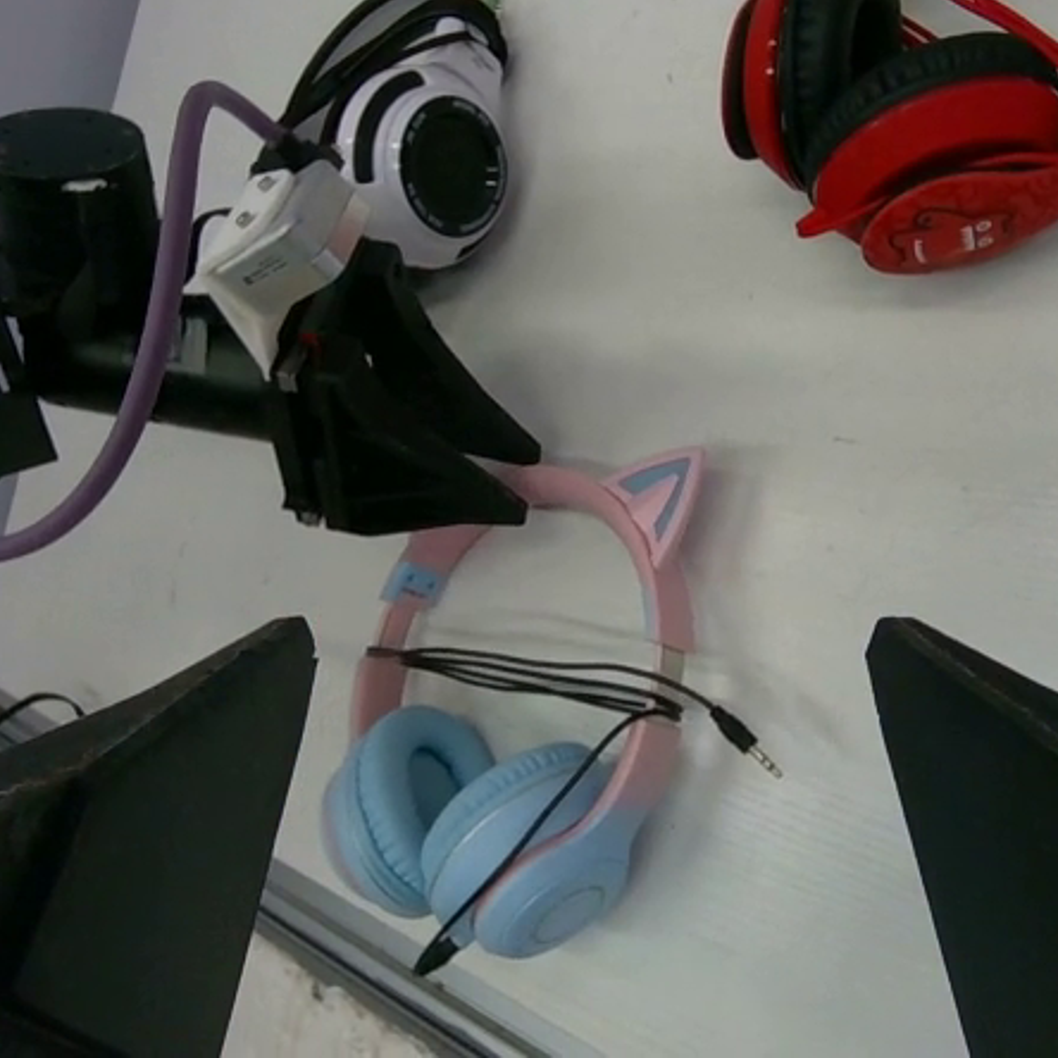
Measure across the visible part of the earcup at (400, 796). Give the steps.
Physical size ≈ 8.3 cm
Opposite edges: (358, 890), (439, 711)
Size in pixels = sqrt((439 - 358)^2 + (890 - 711)^2) = 196 px
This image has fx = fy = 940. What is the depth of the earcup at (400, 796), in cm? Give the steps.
Distance = focal length * physical size / size in pixels = 940 * 8.3 / 196 = 39.8 cm
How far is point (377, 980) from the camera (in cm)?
46.4
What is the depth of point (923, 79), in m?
0.293
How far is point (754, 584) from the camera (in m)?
0.388
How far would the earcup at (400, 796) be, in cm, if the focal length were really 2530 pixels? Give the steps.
Distance = focal length * physical size / size in pixels = 2530 * 8.3 / 196 = 107.1 cm
